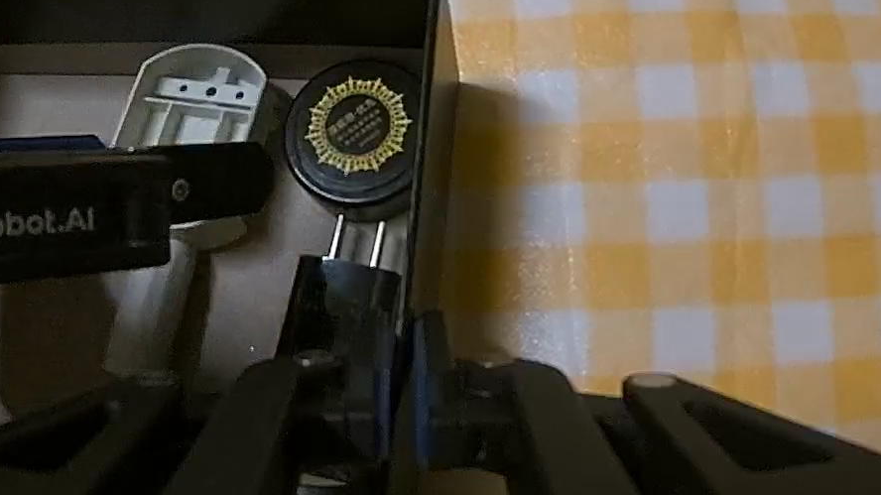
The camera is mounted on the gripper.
If the gripper is at the image centre, which way, right or left, must it move in the image to get away from the black box @ (x=35, y=53)?
Answer: right
If the black box @ (x=35, y=53) were shoved to the left across the picture, would it head toward the middle or the edge?
Answer: the edge
